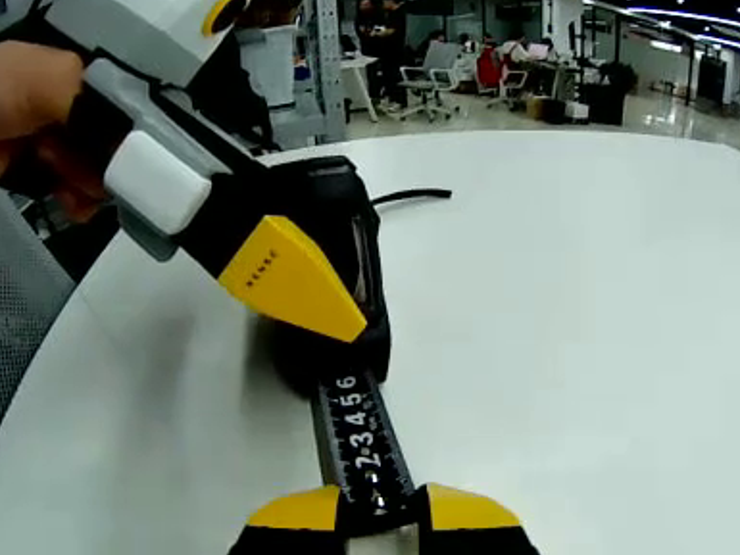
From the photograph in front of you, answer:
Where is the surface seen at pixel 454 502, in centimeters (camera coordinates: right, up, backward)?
(2.1, -5.6, -8.8)

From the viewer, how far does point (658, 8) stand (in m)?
3.863

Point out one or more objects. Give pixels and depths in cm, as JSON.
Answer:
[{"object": "tape measure", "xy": [335, 235], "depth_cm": 14.9}, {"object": "black blade", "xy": [364, 429], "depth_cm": 13.7}]

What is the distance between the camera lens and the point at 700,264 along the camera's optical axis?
0.767 ft

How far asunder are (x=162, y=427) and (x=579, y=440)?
6.99 inches

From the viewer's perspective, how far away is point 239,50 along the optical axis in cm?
98.6

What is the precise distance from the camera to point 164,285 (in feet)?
0.854

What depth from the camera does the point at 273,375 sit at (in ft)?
0.598

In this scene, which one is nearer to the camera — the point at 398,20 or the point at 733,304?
the point at 733,304

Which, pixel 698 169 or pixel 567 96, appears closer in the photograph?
pixel 698 169

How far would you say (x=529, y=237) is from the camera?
27.8cm

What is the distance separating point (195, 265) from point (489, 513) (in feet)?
0.853

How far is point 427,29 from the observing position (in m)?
5.018

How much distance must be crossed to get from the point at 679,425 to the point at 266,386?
0.617ft

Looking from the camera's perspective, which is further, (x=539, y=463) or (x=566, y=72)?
(x=566, y=72)

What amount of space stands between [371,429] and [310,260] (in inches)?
2.47

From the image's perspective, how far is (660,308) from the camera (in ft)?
0.648

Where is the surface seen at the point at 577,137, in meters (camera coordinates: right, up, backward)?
(0.320, 0.223, -0.548)
